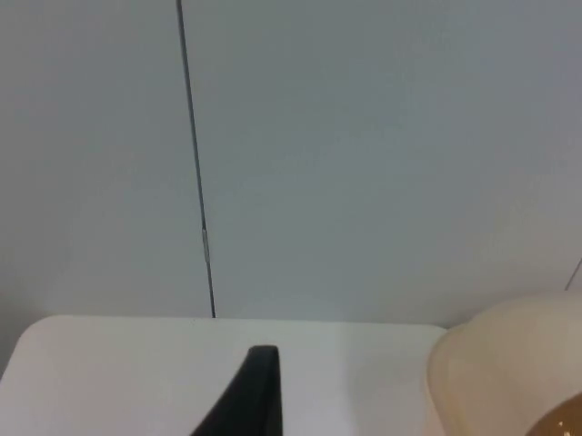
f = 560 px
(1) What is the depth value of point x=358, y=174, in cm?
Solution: Relative to the camera, point x=358, y=174 sits at a depth of 50.8 centimetres.
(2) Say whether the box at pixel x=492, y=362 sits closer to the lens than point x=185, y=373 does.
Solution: yes
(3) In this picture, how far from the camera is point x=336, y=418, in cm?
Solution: Measured from the camera, point x=336, y=418 is 57.5 centimetres away.
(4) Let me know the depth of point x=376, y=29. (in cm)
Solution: From the lens, point x=376, y=29 is about 41.0 centimetres away.
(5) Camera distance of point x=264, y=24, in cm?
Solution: Looking through the camera, point x=264, y=24 is about 40.6 centimetres away.
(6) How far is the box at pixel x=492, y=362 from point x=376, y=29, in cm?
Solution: The distance separating the box at pixel x=492, y=362 and point x=376, y=29 is roughly 25.6 centimetres.
